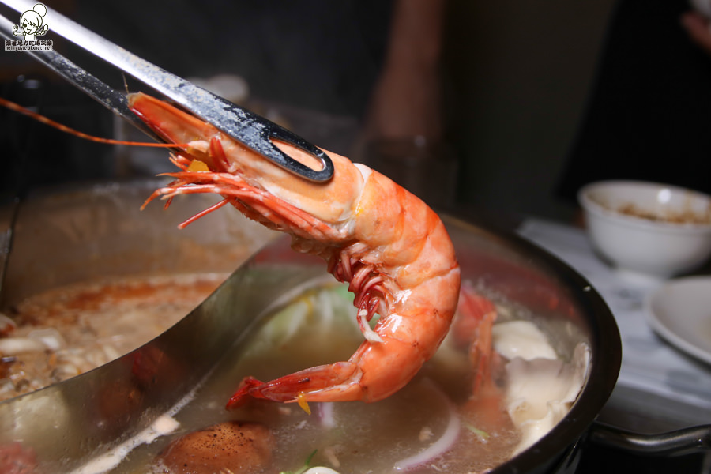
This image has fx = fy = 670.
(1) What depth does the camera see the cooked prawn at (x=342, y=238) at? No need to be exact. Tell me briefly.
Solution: Along the camera's viewing axis, the cooked prawn at (x=342, y=238) is 24 cm out.
